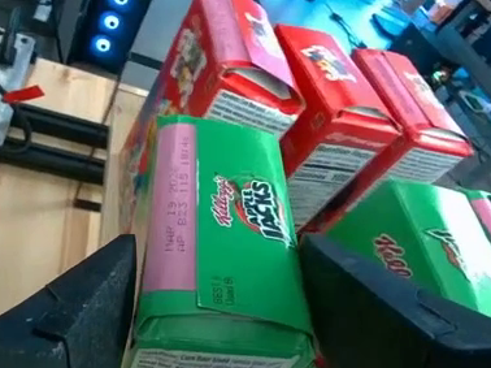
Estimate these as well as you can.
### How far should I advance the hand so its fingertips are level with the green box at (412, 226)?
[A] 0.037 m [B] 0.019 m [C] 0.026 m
A

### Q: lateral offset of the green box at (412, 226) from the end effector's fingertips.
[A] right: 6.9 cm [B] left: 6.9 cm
A

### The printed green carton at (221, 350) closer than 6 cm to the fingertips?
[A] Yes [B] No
A

